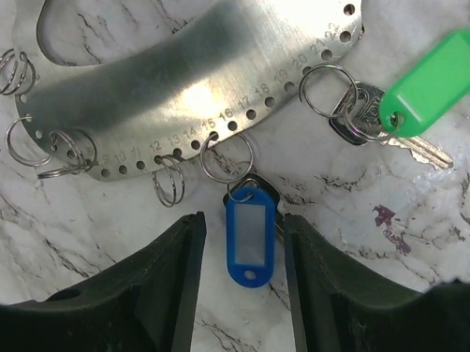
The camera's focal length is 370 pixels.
Q: If you push the green key @ column 461, row 60 sideways from its left side, as seen from the camera, does it move away from the gripper or toward the gripper?
A: away from the gripper
Q: Compared with the shiny metal key @ column 427, row 154, does the green key @ column 461, row 60 have more room between it and the photo's top edge?
A: no
Q: Turn this picture through a half turn: is the shiny metal key @ column 427, row 154 then on the right or left of it?
A: left
